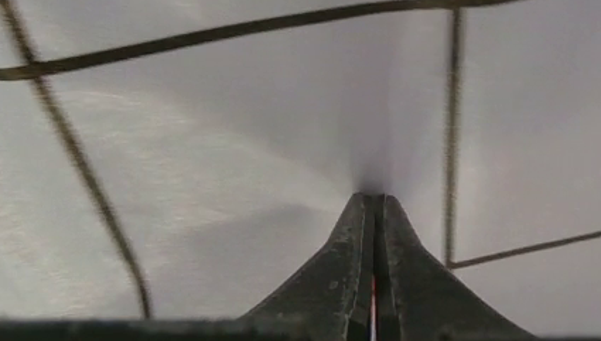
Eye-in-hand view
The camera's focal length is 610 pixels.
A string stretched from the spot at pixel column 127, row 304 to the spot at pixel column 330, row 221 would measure 58 millimetres.
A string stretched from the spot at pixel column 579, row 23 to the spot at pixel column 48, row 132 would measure 117 millimetres.
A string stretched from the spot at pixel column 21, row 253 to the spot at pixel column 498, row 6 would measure 124 millimetres.
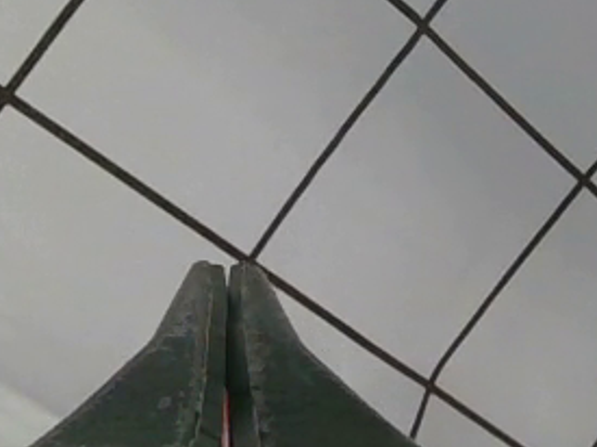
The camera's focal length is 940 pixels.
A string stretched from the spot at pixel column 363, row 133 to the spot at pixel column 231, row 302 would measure 154 millimetres.
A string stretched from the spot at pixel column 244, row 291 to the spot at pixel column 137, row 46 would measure 125 millimetres.
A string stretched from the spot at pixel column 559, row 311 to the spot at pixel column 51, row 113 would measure 185 millimetres.
